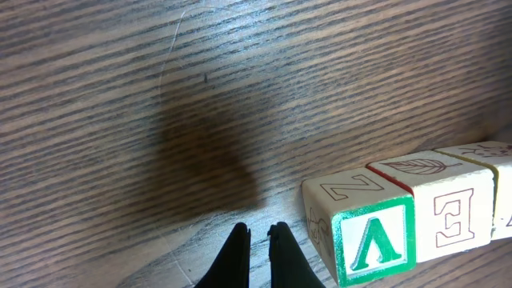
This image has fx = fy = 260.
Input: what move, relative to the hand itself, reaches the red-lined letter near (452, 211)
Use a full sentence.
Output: The hand-frame displacement from the fingertips to the red-lined letter near (452, 211) is 0.068 m to the right, 0.012 m up and 0.001 m back.
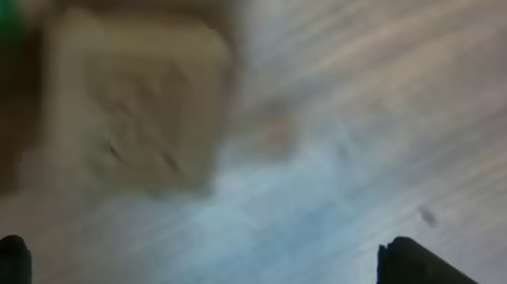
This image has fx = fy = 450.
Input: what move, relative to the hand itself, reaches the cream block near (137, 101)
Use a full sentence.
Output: The hand-frame displacement from the fingertips to the cream block near (137, 101) is 0.011 m to the left, 0.036 m up and 0.003 m forward.
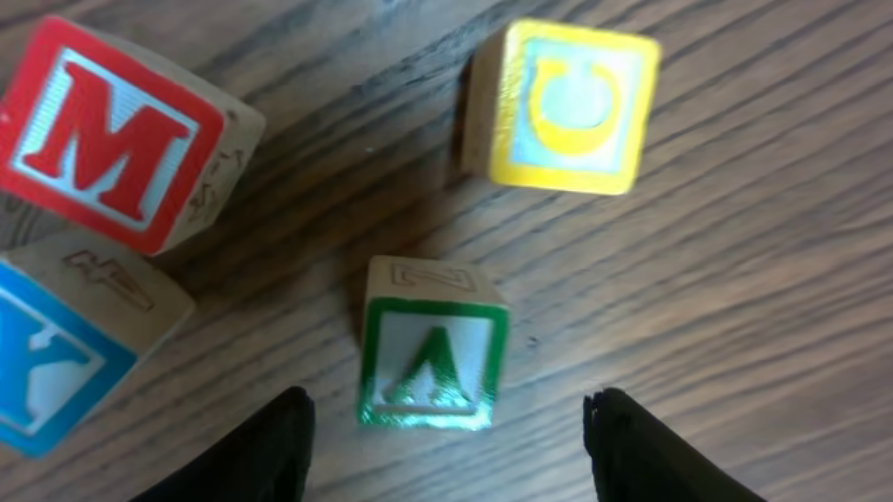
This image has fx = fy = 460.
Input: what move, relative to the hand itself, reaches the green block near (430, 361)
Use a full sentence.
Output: The hand-frame displacement from the fingertips to the green block near (430, 361) is 0.003 m to the left, 0.011 m up and 0.004 m forward.
